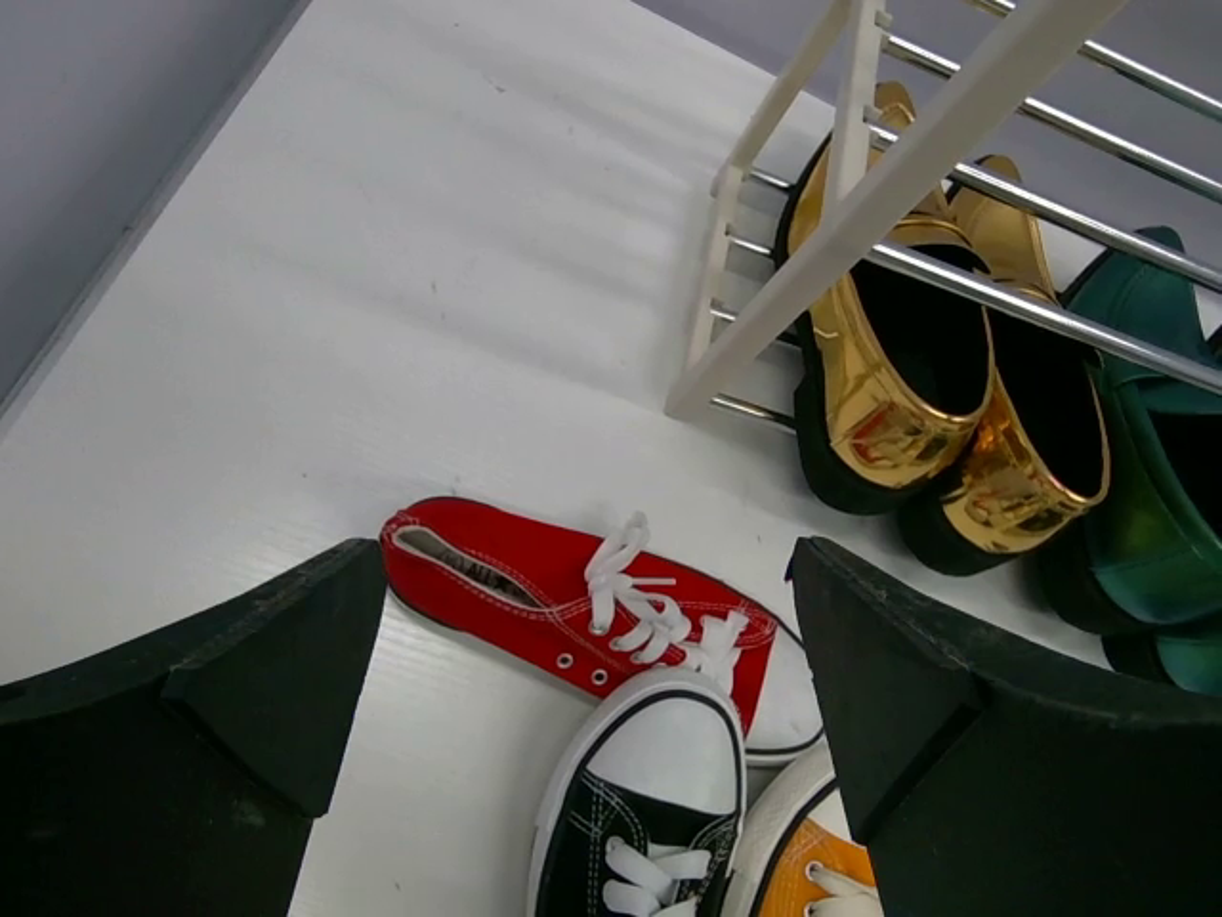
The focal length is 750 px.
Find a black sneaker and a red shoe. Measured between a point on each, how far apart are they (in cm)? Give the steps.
Black sneaker: at (638, 822), depth: about 31.8 cm
Red shoe: at (548, 593), depth: about 35.5 cm
Offset in the image plane: about 10.1 cm
Depth offset = 35.5 - 31.8 = 3.7 cm
Total distance = sqrt(offset in the image plane^2 + depth offset^2) = sqrt(10.1^2 + 3.7^2) = 10.8 cm
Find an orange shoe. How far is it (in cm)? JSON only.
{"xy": [799, 868], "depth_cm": 34.6}
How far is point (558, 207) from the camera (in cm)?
48.1
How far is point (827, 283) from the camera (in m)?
0.312
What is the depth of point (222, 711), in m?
0.089
